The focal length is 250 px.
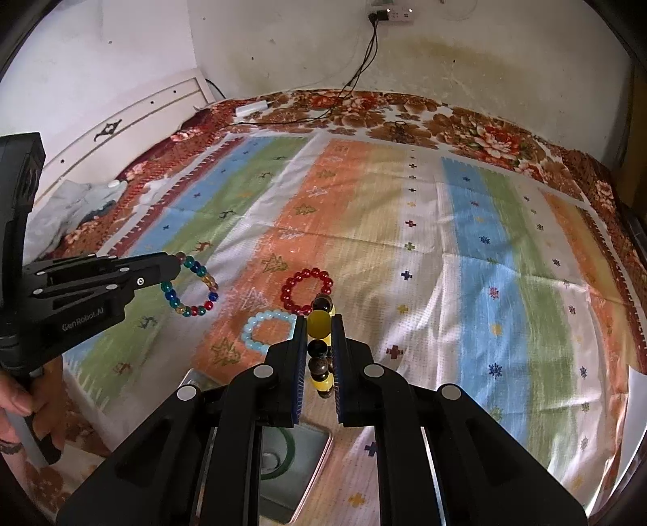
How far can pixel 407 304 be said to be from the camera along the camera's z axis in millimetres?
304

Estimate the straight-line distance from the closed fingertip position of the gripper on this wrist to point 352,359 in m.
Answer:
0.043

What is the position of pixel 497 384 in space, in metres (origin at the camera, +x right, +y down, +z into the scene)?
(0.211, 0.144, 0.219)

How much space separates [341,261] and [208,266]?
20.7cm

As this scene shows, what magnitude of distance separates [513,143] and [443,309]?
765 mm

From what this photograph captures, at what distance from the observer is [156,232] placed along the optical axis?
432mm

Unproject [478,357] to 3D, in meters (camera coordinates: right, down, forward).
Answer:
(0.192, 0.114, 0.248)

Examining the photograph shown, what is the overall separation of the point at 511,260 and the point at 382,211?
0.830 ft

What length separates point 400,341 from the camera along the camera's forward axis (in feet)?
0.901

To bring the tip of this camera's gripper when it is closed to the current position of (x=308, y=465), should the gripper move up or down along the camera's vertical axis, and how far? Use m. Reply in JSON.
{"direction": "down", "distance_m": 0.157}

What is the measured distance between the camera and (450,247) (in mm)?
363

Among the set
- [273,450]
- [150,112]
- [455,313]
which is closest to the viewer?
[273,450]

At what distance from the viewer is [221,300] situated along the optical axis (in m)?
0.320

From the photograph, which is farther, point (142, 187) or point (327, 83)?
point (327, 83)

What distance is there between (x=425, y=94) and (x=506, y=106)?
1.134ft

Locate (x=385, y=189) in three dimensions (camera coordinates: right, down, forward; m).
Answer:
(0.129, -0.155, 0.479)

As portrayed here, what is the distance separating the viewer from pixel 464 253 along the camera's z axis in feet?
1.155

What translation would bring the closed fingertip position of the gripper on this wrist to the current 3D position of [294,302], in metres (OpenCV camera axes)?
(-0.038, 0.012, 0.189)

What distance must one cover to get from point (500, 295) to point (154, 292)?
0.531 m

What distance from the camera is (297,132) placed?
0.717m

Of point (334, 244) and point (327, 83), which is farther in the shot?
point (327, 83)

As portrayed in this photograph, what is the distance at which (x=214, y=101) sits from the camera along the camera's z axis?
1016mm

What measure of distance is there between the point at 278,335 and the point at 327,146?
53.6 centimetres

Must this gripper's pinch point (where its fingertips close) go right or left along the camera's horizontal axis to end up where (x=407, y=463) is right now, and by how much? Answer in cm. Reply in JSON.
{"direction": "right", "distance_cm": 1.8}

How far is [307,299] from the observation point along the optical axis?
32.2 cm

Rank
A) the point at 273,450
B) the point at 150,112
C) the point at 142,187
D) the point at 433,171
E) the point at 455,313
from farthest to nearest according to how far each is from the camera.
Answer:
the point at 150,112
the point at 142,187
the point at 433,171
the point at 455,313
the point at 273,450

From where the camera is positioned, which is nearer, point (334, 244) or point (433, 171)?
point (334, 244)
